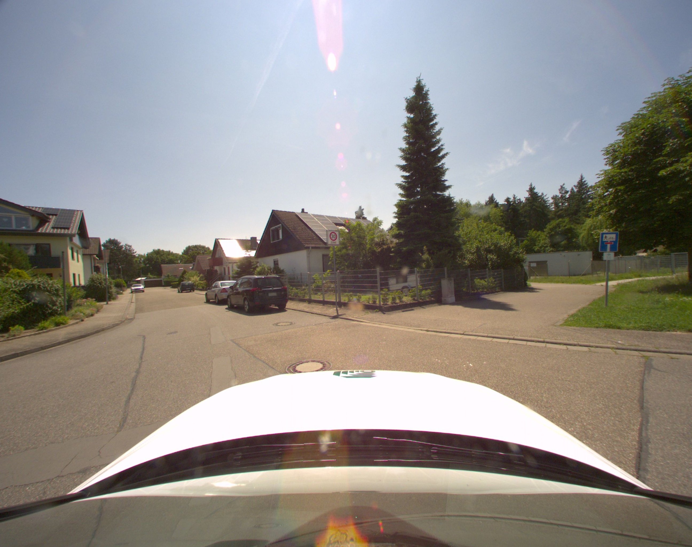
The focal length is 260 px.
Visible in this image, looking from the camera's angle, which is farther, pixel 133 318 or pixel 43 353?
pixel 133 318

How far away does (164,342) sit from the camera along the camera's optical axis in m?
6.74

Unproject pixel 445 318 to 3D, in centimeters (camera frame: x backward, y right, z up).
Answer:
(-796, 292, -141)

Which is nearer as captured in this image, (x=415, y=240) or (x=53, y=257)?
(x=415, y=240)

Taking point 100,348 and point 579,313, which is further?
point 579,313

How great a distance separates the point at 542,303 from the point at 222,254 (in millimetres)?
38343

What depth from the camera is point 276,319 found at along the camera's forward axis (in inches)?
371

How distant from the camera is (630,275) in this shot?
953 inches

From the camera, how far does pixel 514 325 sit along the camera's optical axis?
661cm

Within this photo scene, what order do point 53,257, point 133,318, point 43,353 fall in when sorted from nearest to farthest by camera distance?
point 43,353 → point 133,318 → point 53,257

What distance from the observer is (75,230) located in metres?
25.5

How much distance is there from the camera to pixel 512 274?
1908 centimetres

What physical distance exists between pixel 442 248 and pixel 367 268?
16.8ft

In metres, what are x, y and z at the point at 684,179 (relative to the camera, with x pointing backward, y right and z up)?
(-10.44, 13.45, 3.66)

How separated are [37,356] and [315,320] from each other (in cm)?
681

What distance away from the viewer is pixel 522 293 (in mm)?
15627

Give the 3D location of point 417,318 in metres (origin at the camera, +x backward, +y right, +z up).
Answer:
(-8.09, 2.10, -1.44)

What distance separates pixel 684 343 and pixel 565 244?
57.1m

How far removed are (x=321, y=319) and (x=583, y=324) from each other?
737 cm

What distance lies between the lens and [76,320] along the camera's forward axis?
10952 mm

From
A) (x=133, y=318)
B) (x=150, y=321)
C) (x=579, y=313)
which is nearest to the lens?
(x=579, y=313)

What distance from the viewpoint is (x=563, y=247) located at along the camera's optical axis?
49.2 meters

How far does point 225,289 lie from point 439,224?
1368 cm
